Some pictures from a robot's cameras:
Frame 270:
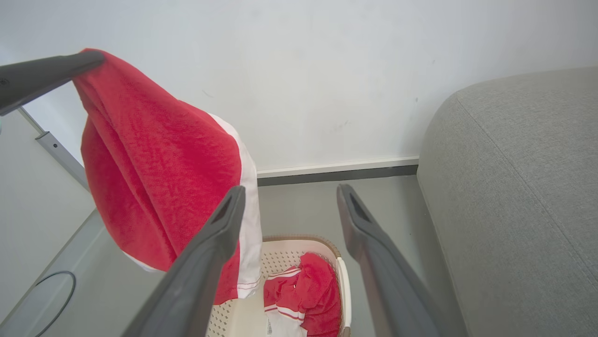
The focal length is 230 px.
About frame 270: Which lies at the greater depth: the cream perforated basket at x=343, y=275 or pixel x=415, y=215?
Pixel x=415, y=215
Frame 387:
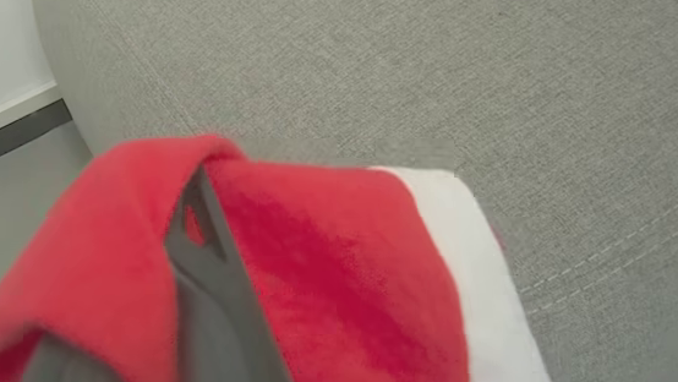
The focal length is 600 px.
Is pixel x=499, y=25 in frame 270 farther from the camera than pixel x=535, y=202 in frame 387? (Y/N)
Y
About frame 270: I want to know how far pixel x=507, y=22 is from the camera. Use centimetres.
~44.8 cm
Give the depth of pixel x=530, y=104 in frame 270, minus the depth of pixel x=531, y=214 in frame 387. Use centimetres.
6.8 cm
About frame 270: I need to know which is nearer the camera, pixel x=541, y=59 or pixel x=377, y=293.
Pixel x=377, y=293
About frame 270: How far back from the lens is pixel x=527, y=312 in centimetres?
~22.2 cm
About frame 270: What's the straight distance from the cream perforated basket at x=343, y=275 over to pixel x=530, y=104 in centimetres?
~40.0 cm
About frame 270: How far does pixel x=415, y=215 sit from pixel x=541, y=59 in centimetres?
~45.7 cm
